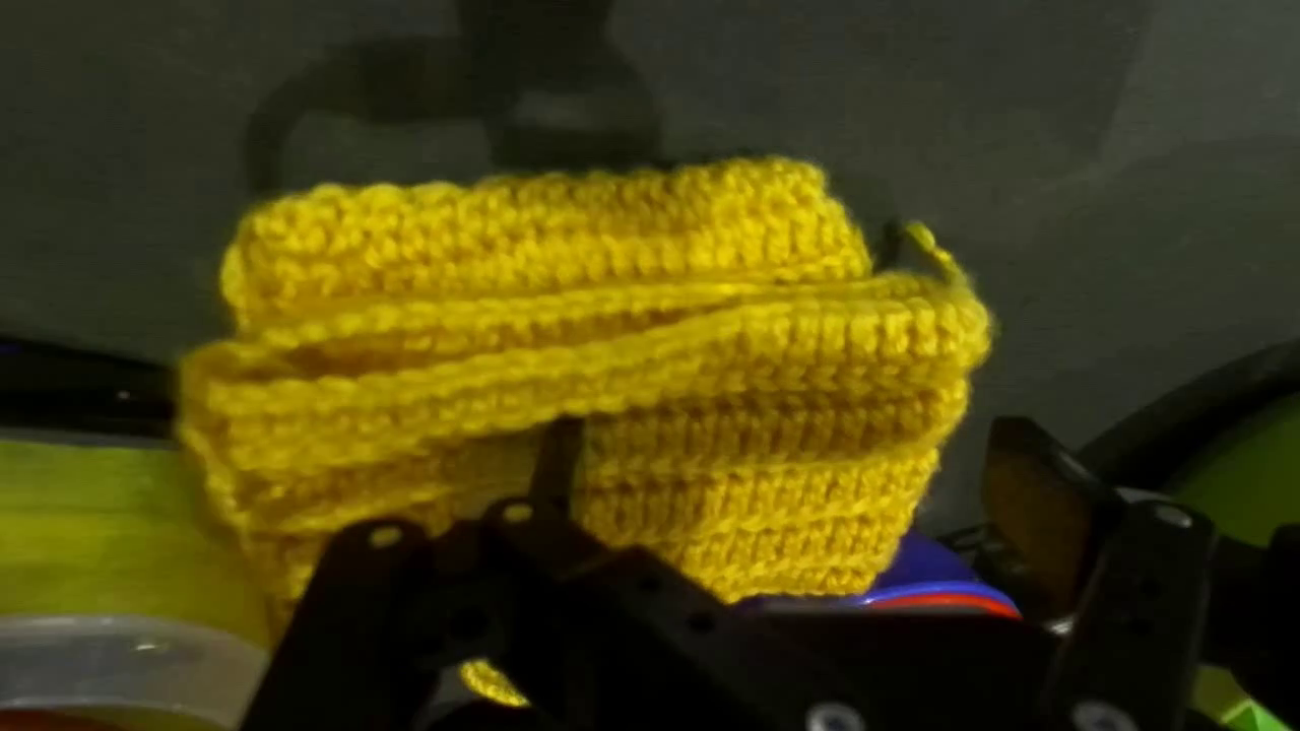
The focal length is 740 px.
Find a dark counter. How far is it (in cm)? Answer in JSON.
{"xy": [1017, 102], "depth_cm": 17.3}
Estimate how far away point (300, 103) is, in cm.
13.9
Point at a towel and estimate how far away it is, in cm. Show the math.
Pixel: (569, 377)
Edges: (178, 409), (980, 366)
Span in pixels = √((980 - 178)² + (409 - 366)²) = 803 px
Actual span ≈ 16.3 cm
Distance = focal length · actual span / span in pixels = 740 · 16.3 / 803 = 15.0 cm
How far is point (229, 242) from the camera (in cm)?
15.5
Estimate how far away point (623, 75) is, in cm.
14.9
